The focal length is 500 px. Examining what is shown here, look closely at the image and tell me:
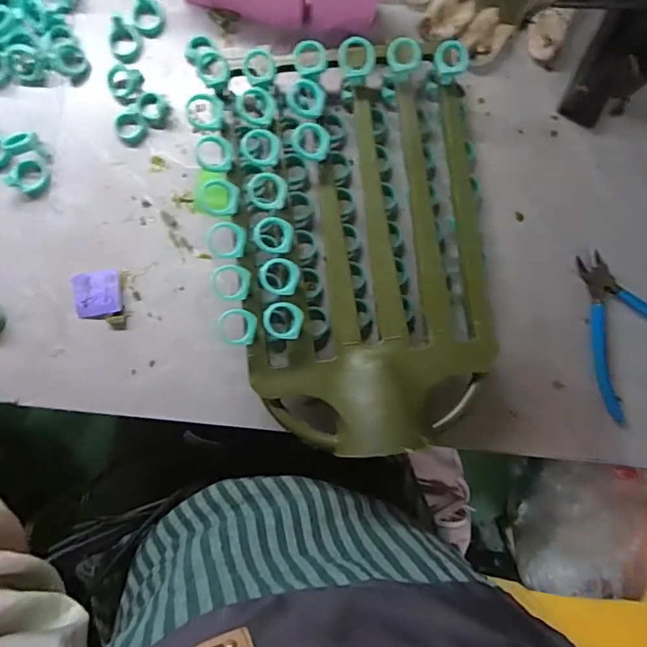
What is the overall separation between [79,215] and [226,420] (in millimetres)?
218

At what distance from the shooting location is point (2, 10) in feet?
1.359

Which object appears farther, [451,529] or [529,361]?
[451,529]

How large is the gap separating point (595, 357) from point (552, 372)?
0.039m

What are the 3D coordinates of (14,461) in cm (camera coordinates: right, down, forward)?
(-64.4, 28.7, 104.0)

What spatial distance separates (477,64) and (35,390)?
47.9 cm

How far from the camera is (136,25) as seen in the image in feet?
1.429

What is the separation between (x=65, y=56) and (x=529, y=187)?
1.401ft

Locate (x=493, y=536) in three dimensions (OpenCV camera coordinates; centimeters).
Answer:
(39.6, 49.6, 116.1)

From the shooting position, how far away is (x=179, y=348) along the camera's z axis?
0.429 meters

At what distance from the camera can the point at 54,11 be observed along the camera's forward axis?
16.93 inches

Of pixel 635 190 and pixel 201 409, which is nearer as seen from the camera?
pixel 201 409

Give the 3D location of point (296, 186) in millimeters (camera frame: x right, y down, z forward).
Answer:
(-24, -122, 445)

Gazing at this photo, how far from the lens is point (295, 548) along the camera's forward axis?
372mm

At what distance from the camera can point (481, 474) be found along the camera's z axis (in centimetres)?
119.5

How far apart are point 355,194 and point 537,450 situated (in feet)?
0.925

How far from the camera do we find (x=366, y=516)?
0.409 meters

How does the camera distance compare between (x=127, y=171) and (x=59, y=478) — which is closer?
(x=127, y=171)

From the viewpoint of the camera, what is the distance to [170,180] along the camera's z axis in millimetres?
439

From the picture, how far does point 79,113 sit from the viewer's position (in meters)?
0.433

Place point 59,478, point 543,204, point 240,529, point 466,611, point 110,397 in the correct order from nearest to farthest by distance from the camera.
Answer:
point 466,611 → point 240,529 → point 110,397 → point 543,204 → point 59,478

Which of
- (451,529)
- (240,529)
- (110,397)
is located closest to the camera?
(240,529)

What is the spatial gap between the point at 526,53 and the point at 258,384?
1.288ft
